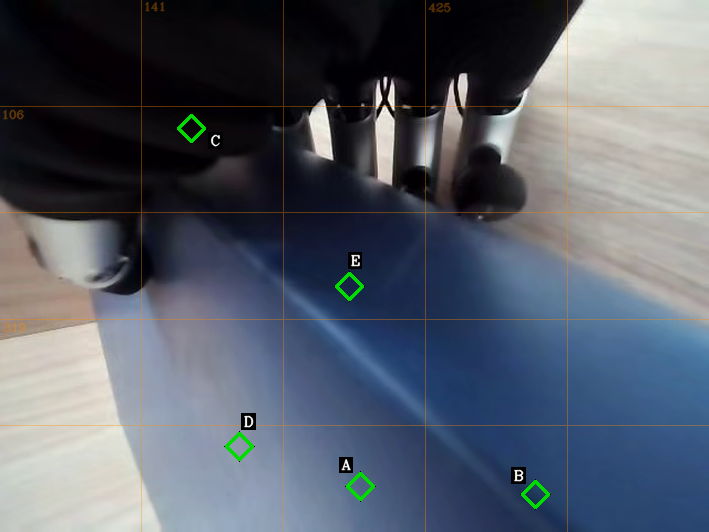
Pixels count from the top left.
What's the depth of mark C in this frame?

About 6.2 centimetres.

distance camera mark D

About 9.4 centimetres.

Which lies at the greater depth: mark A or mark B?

Mark A.

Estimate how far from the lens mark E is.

About 6.6 centimetres.

